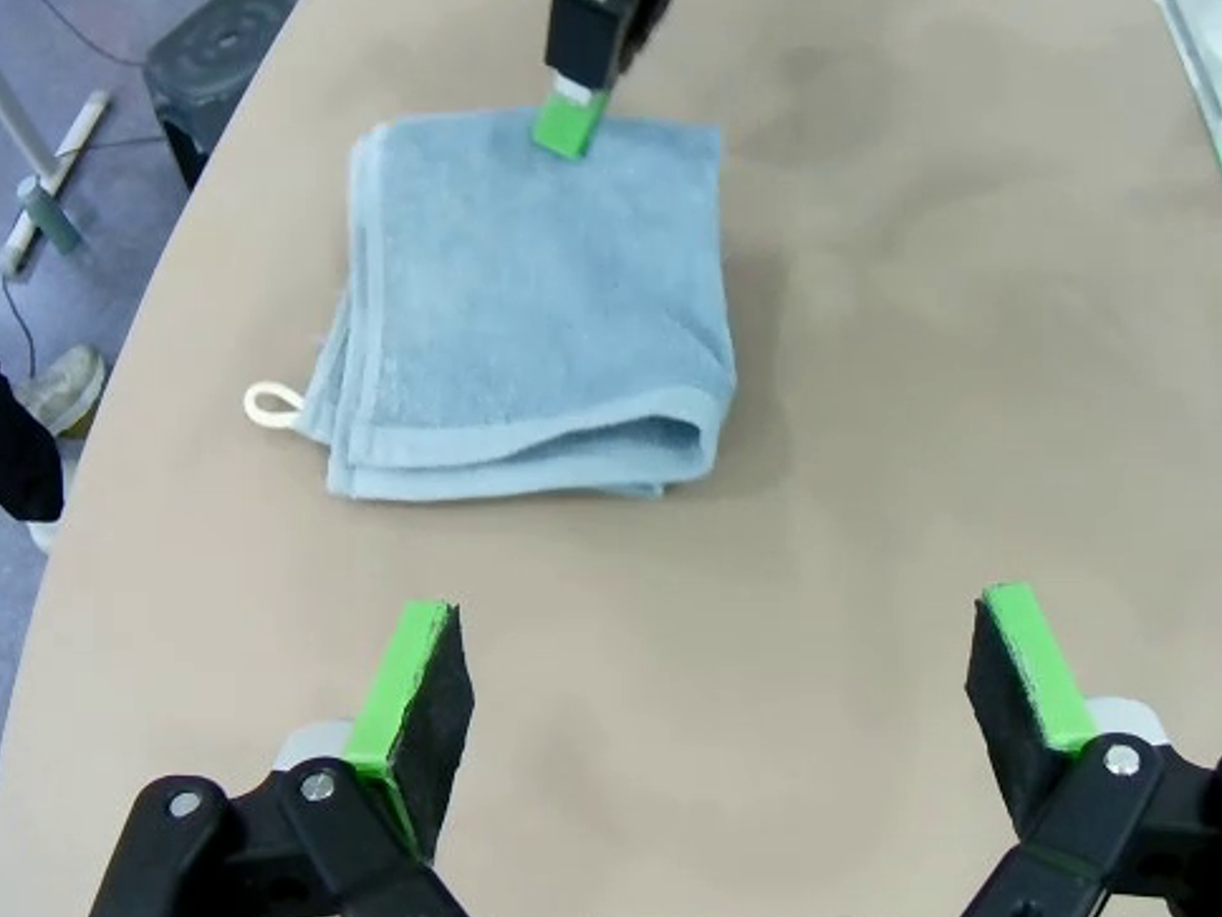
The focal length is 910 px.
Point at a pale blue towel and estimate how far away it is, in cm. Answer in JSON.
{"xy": [531, 304], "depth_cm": 37.1}
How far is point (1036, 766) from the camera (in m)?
0.098
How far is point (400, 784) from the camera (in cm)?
9.5
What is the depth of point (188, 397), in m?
0.391
